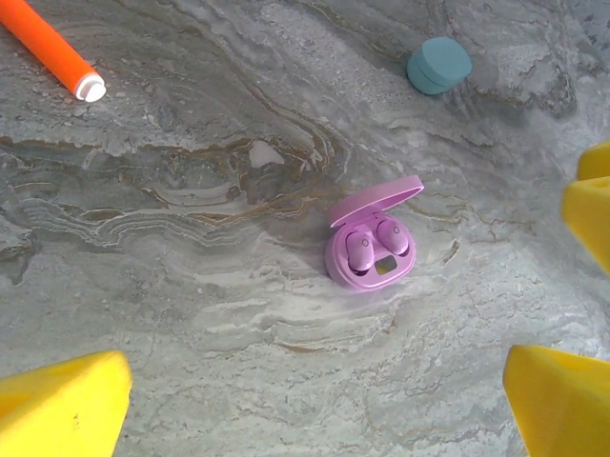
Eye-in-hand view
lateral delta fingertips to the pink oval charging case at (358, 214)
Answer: 24 millimeters right
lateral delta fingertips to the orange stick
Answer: 134 millimeters left
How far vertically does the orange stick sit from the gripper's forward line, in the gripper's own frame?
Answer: 81 millimeters up
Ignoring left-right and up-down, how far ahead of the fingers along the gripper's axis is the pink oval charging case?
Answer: 119 millimeters
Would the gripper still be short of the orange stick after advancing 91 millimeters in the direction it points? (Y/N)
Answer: Y
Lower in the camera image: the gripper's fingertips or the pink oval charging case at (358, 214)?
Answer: the gripper's fingertips
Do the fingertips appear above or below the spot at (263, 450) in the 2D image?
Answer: above
